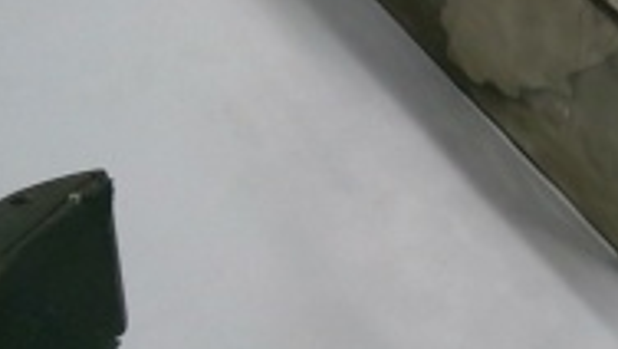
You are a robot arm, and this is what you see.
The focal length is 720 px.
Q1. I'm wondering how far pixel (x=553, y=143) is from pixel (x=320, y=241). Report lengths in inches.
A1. ~2.9 inches

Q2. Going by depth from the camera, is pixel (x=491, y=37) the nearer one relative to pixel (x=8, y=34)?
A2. yes

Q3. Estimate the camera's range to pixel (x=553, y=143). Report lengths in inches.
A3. ~7.9 inches

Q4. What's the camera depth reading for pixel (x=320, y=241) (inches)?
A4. ~8.4 inches

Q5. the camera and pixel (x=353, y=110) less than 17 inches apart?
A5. yes

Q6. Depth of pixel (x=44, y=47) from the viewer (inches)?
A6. ~9.9 inches

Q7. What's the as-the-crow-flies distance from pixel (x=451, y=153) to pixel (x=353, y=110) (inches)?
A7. ~1.4 inches

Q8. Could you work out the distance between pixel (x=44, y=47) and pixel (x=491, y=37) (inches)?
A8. ~5.9 inches

